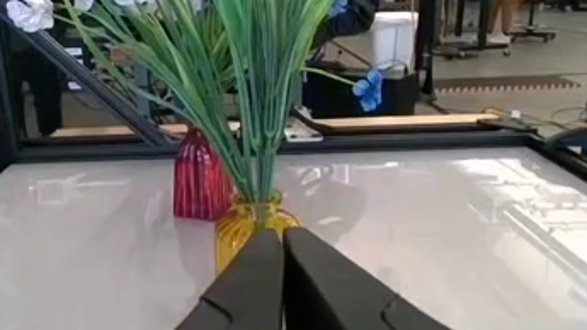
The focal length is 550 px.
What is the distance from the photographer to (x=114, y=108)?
0.737 metres

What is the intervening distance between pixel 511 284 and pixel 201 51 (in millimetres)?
308

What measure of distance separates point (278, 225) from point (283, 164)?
0.371 m

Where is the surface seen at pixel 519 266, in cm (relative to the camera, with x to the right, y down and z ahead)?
(18.9, 8.6, 49.8)

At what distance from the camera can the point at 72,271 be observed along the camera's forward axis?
0.466 m

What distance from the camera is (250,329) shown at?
2.60 inches

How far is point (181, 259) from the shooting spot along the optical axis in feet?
1.615

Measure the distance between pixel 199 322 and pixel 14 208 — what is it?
60.6 centimetres

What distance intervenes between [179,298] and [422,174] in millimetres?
381

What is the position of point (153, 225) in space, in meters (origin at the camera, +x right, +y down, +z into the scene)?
(-0.144, 0.062, 0.555)

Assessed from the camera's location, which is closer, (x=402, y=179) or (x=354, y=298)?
(x=354, y=298)

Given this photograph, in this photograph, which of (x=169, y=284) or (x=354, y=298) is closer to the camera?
(x=354, y=298)

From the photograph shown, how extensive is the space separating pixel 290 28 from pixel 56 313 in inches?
10.82

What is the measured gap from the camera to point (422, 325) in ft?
0.231

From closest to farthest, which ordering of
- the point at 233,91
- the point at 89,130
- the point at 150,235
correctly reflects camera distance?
the point at 233,91 → the point at 150,235 → the point at 89,130

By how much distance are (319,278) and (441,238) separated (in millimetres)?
481

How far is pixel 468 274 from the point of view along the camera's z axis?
482mm

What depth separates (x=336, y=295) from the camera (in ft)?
0.255

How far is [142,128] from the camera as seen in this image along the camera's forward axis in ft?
2.473

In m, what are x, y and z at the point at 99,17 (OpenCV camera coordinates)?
(-0.125, -0.095, 0.342)

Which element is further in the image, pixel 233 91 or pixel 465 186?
pixel 465 186

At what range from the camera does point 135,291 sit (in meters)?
0.438

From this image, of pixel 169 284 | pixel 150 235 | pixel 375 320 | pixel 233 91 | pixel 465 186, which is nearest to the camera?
pixel 375 320
